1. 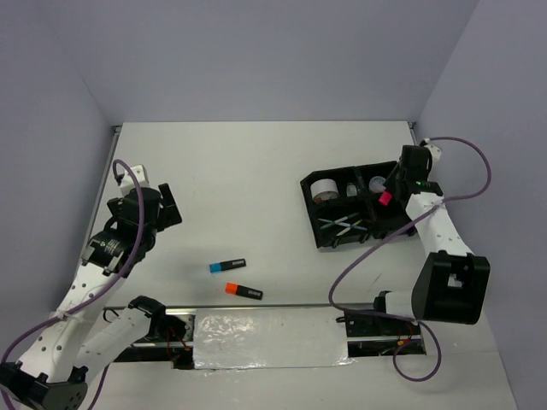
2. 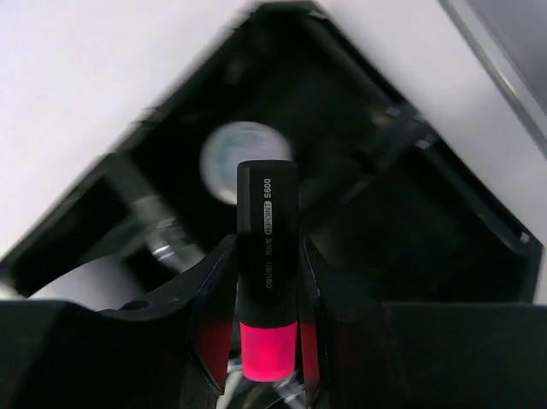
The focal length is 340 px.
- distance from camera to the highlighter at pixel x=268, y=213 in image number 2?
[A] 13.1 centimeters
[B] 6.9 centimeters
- A
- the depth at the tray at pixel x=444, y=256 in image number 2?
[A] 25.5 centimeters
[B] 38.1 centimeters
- A
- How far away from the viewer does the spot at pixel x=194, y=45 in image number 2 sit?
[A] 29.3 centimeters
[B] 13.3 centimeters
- A
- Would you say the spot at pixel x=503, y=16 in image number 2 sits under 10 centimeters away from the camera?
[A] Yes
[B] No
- B
